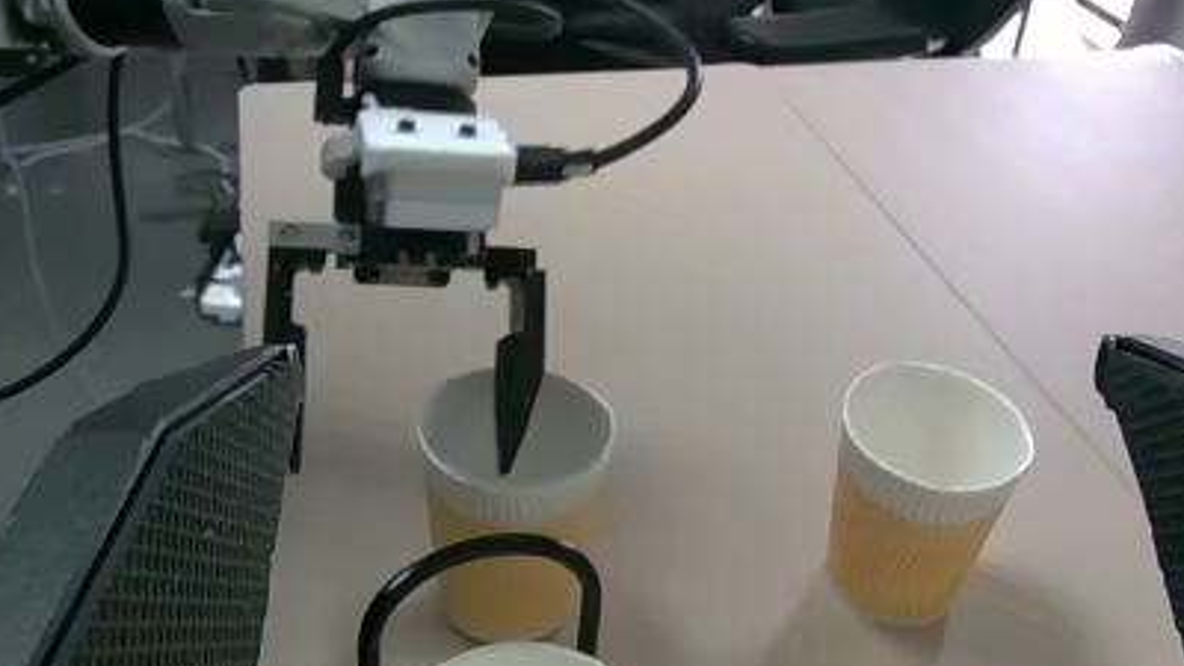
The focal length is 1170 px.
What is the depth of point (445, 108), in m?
0.43
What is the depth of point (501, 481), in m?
0.44
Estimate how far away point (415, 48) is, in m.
0.42
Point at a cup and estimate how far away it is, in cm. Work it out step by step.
Position in the image: (933, 445)
Opposite edges: (848, 595), (967, 377)
Span in the image = √((967 - 848)² + (595 - 377)²) = 248 px
Actual span ≈ 10.0 cm
Depth = focal length · actual span / span in the image = 1170 · 10.0 / 248 = 47.2 cm
